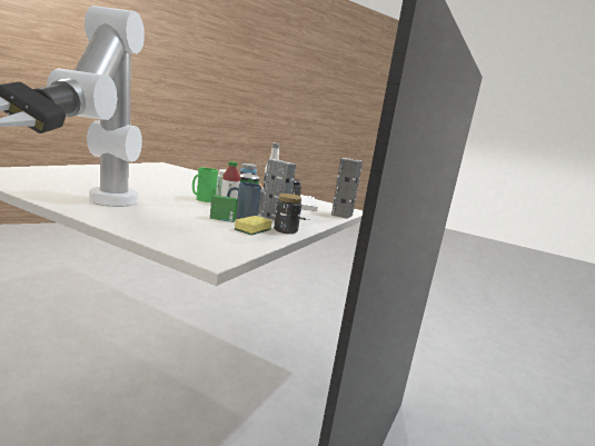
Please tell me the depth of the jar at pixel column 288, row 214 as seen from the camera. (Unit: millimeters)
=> 1171
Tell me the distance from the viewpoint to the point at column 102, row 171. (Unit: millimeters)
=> 1209
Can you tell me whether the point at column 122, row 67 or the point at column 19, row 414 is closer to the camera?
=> point at column 122, row 67
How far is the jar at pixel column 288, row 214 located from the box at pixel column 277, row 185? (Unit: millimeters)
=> 166
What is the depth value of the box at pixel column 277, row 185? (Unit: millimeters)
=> 1300
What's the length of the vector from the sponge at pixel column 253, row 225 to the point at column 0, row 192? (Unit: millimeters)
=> 782
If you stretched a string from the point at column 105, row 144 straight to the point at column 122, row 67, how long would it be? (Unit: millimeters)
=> 225
